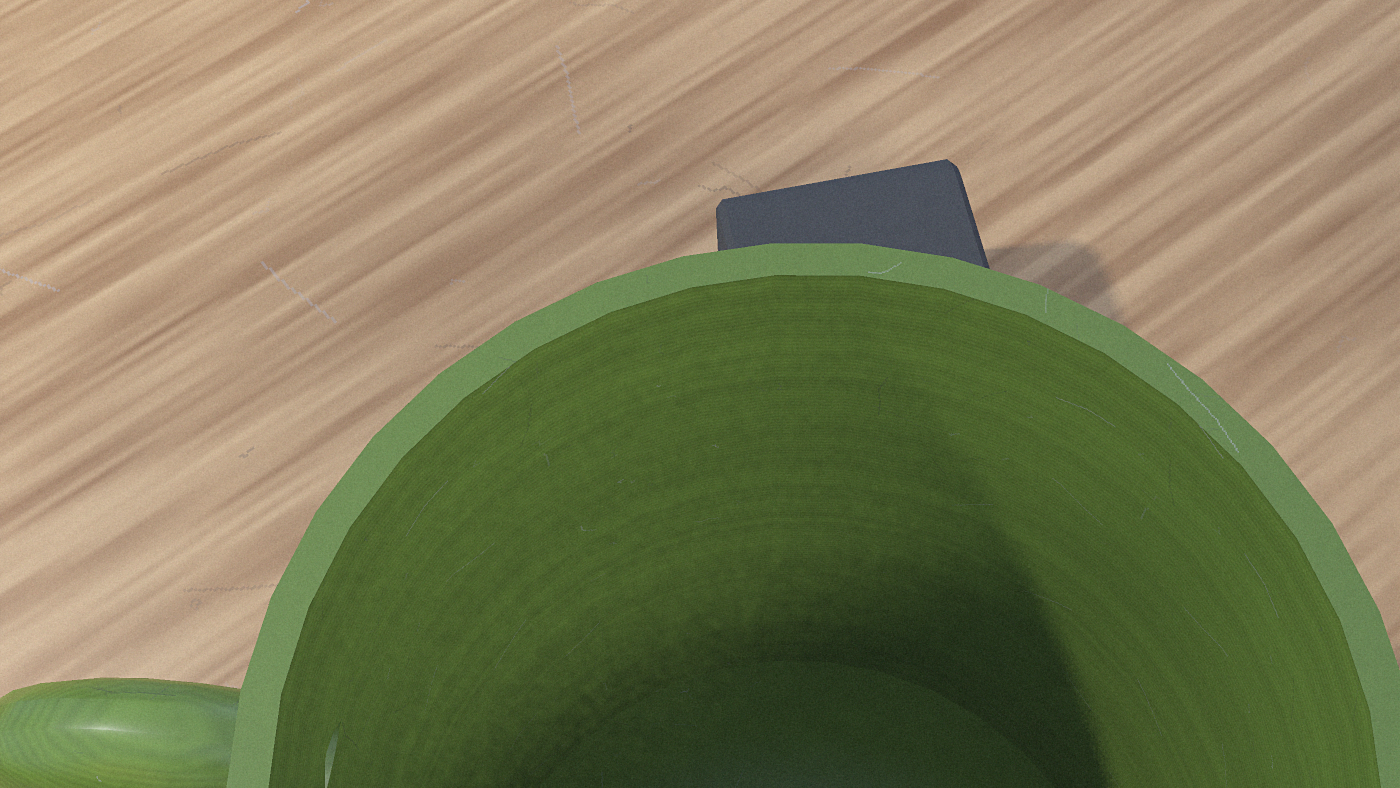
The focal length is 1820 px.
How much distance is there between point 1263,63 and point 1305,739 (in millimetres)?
158

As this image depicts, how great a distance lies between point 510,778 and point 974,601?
5.8cm

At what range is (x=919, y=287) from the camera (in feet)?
0.477

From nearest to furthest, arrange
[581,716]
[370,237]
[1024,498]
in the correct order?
1. [1024,498]
2. [581,716]
3. [370,237]

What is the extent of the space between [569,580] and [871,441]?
0.035 m

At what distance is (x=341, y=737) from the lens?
0.148m

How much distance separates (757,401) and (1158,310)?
11.0 centimetres

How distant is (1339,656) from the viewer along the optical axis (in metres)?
0.132

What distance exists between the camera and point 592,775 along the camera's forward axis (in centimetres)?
22.5

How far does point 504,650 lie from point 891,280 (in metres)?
0.063

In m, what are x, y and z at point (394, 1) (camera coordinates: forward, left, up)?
(0.286, 0.048, 0.062)

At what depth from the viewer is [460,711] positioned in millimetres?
182

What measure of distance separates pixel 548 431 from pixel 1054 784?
97 mm

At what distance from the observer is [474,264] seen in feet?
0.865

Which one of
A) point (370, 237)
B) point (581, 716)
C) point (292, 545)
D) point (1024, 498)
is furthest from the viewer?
point (370, 237)

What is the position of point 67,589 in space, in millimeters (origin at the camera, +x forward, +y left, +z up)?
(243, 84, -26)

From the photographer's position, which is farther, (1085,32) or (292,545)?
(1085,32)

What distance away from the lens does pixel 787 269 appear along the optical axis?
0.146m

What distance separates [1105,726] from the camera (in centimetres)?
19.4

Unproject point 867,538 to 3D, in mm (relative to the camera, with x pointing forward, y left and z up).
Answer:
(193, -18, -15)

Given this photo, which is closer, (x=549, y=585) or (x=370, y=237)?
(x=549, y=585)

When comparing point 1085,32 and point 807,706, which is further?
point 1085,32

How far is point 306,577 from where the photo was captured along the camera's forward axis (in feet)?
0.444
